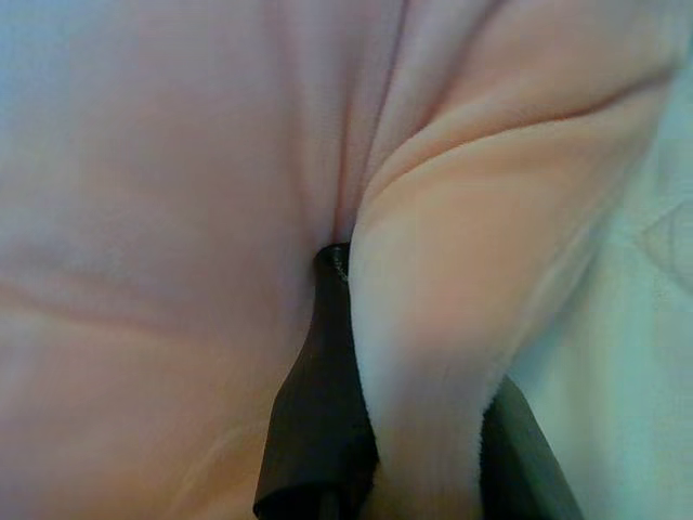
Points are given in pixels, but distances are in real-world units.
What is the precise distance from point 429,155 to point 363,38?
2.4cm

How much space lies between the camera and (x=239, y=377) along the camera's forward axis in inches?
3.61

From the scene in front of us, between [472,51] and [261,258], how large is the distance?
54 mm

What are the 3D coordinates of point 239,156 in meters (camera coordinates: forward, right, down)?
(0.085, -0.020, -0.019)

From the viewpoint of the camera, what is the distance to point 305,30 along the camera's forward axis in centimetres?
7.8

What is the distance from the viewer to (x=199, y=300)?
0.091 m

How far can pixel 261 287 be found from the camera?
0.092 m

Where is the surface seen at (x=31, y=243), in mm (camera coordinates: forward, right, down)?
(86, -61, -2)

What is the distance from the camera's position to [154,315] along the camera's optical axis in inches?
3.58

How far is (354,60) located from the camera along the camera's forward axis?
0.078 m

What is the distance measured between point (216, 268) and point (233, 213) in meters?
0.012

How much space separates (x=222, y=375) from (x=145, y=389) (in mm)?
16

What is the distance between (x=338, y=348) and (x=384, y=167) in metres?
0.034

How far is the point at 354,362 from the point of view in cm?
6.0

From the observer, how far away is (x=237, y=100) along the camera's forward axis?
8.1cm

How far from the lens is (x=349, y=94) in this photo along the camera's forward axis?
0.263 ft

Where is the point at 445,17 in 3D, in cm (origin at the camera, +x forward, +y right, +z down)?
(7.2, 1.7, -3.9)
